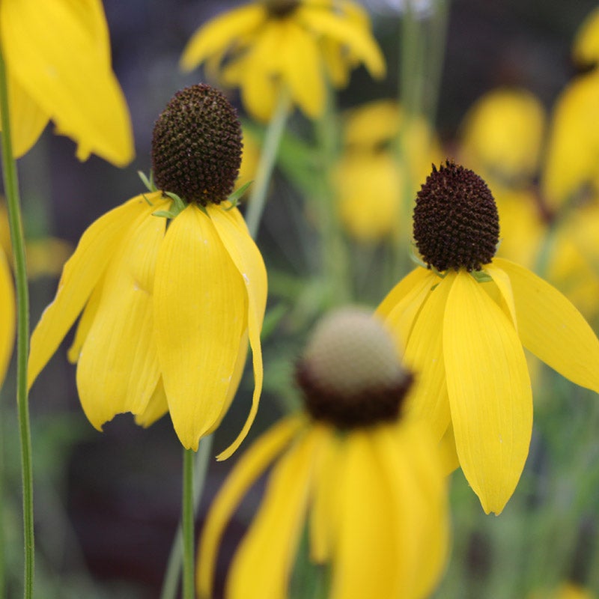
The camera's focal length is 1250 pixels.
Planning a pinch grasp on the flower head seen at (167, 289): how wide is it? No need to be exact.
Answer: 3 cm
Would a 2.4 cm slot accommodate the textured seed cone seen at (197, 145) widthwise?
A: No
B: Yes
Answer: B: Yes
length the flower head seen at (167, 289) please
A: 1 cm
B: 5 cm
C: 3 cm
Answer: B: 5 cm
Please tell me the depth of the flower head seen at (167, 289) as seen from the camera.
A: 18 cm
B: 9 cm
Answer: A: 18 cm
